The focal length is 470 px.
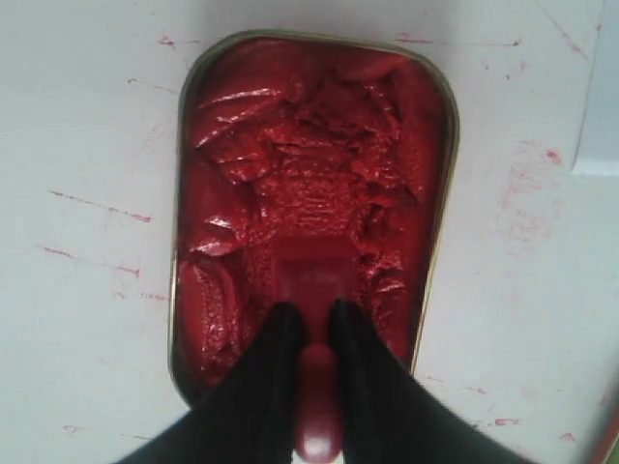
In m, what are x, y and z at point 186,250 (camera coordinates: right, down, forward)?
(-0.039, 0.013, 0.154)

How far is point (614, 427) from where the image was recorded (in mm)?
183

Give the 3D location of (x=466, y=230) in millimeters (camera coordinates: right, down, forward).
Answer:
(56, 7, 169)

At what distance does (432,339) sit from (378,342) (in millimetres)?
95

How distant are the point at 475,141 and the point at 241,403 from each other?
0.399 ft

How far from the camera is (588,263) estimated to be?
170 mm

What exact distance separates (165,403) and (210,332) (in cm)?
5.7

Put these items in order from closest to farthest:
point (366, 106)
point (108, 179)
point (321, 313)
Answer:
point (321, 313)
point (366, 106)
point (108, 179)

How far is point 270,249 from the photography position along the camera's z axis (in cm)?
16.5

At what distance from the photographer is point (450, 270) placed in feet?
0.568

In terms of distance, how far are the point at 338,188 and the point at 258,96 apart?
40mm

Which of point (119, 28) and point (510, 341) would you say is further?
point (510, 341)

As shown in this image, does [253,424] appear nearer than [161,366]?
Yes

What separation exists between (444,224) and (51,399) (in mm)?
172

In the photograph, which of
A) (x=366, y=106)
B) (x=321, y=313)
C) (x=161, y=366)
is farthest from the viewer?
(x=161, y=366)

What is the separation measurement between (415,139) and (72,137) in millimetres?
116

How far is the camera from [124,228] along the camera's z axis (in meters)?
0.173

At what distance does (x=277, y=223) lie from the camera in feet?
0.533

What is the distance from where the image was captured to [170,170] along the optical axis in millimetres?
166

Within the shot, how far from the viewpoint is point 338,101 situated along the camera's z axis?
0.484ft

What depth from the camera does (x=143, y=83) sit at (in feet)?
0.524

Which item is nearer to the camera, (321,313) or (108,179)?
(321,313)

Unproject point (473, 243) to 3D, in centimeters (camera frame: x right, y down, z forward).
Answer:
(5.9, 1.2, 17.0)
